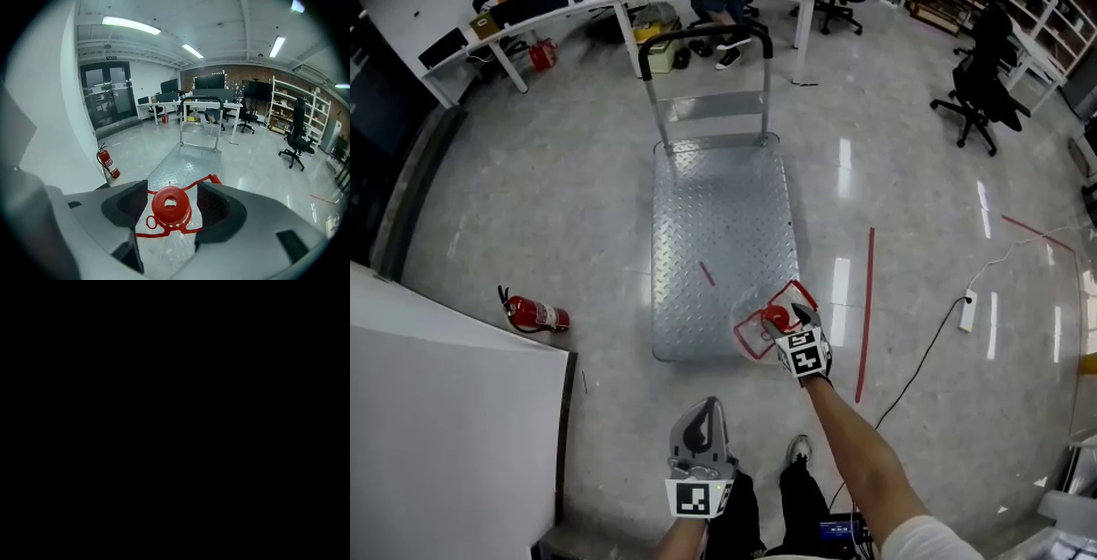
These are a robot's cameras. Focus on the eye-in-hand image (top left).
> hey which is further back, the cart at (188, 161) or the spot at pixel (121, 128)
The spot at pixel (121, 128)
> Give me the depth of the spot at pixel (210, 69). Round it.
About 2.9 metres
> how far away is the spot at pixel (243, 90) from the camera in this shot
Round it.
About 1.1 metres
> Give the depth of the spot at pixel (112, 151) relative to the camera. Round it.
About 1.5 metres
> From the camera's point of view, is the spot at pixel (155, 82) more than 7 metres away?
No
